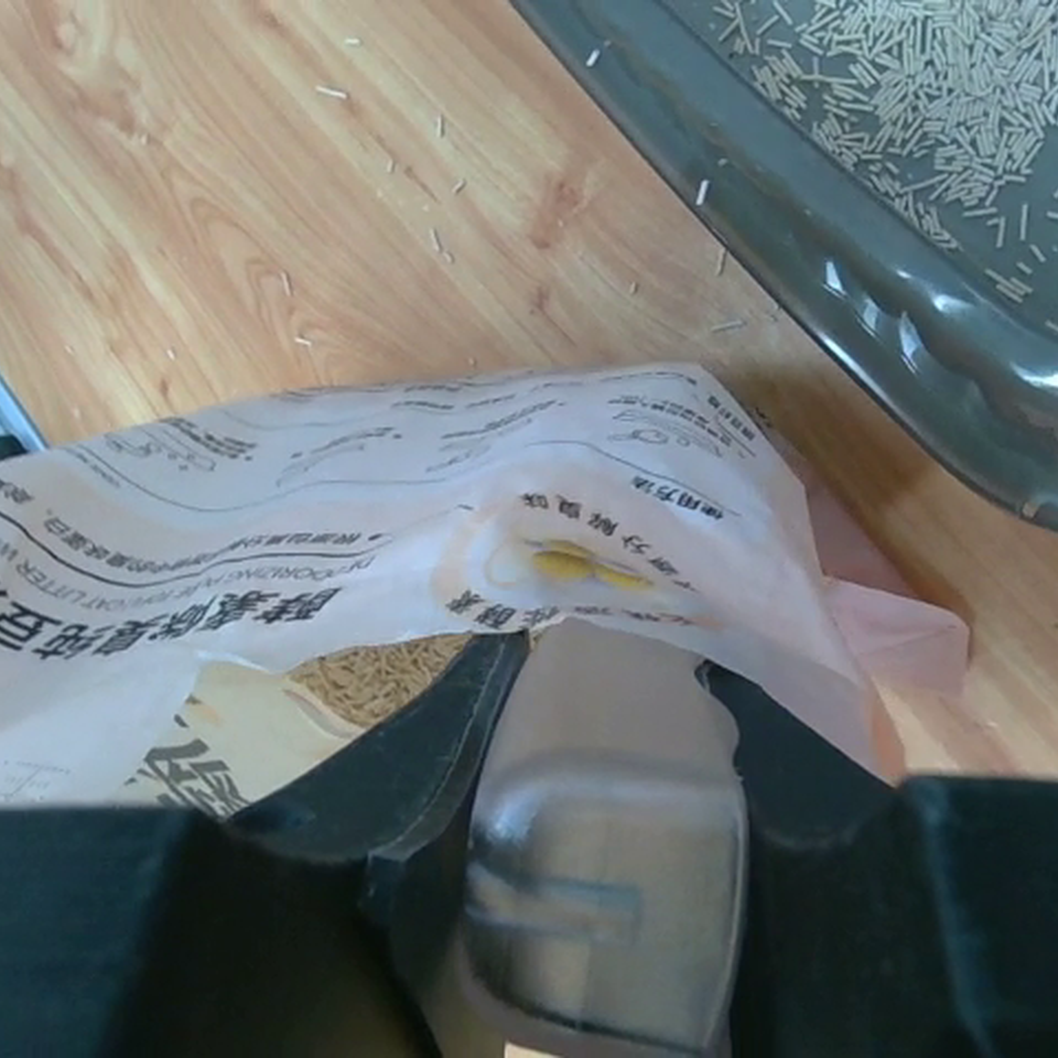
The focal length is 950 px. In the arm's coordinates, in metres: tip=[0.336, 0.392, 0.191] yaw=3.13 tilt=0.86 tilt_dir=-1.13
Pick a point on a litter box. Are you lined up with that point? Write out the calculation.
Litter box: pixel (1021, 186)
Where the gripper would land if lowered straight down: (824, 516)
Offset right in the image: about 0.054 m
Offset up in the image: about 0.096 m
Image right, in the arm's axes = (cos(yaw), sin(yaw)) = (cos(3.13), sin(3.13)) = (-1.000, 0.012)
Image up, in the arm's axes = (-sin(yaw), cos(yaw)) = (-0.012, -1.000)
Move = offset right * image right + offset up * image up = 0.054 * (-1.000, 0.012) + 0.096 * (-0.012, -1.000) = (-0.055, -0.095) m
Goal = tip + move = (0.336, 0.392) + (-0.055, -0.095) = (0.281, 0.297) m
Length of the move = sqrt((-0.055)^2 + (-0.095)^2) = 0.110 m
Lined up (within 0.02 m)? 0.110 >= 0.02, so no
